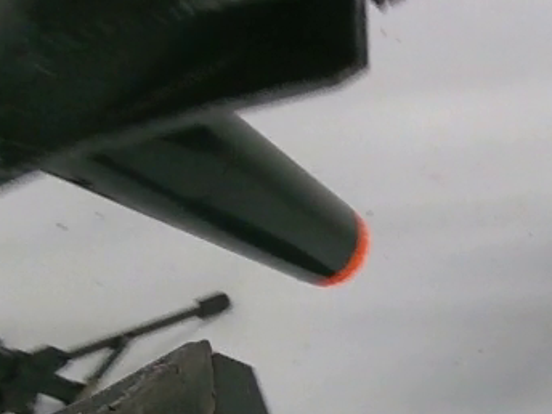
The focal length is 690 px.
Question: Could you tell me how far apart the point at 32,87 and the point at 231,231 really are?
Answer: roughly 3 inches

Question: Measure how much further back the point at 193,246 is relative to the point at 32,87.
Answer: roughly 15 inches

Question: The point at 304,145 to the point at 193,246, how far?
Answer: roughly 4 inches

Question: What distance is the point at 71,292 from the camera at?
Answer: roughly 21 inches

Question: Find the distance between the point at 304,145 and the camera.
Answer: roughly 20 inches

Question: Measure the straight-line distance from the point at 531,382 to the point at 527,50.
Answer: roughly 10 inches

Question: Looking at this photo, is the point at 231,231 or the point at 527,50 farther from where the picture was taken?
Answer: the point at 527,50

